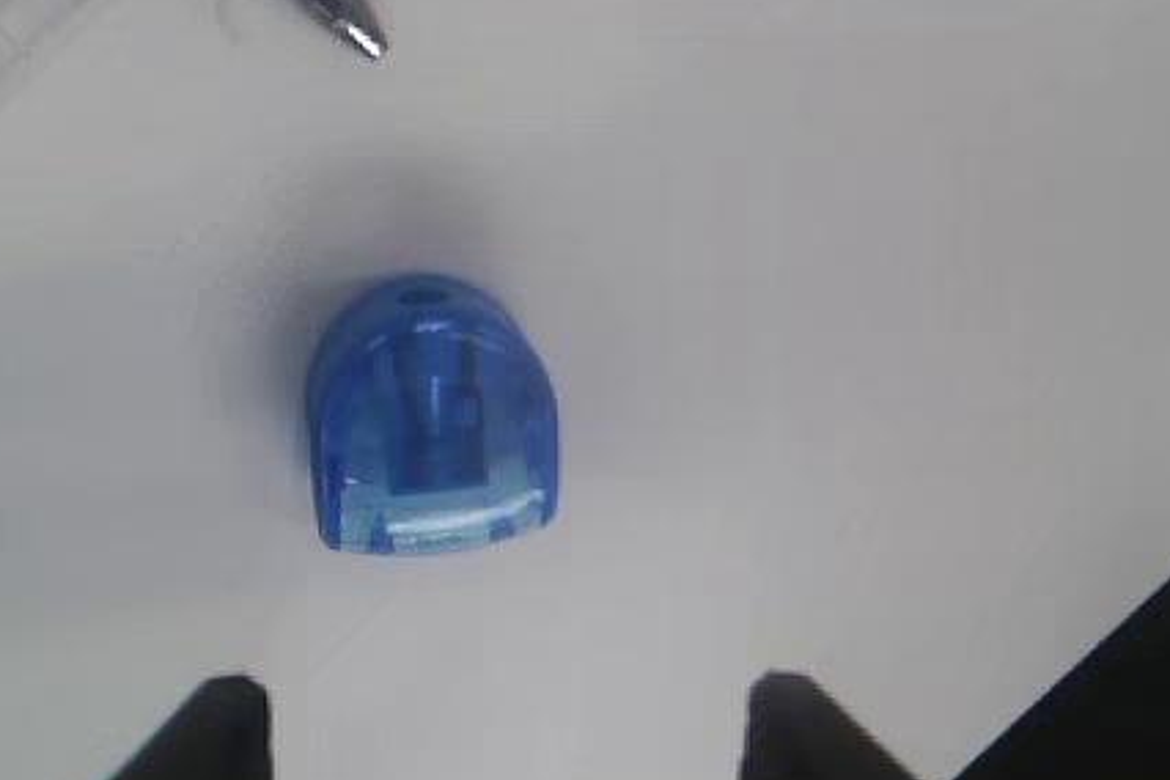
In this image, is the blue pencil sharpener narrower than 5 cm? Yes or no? Yes.
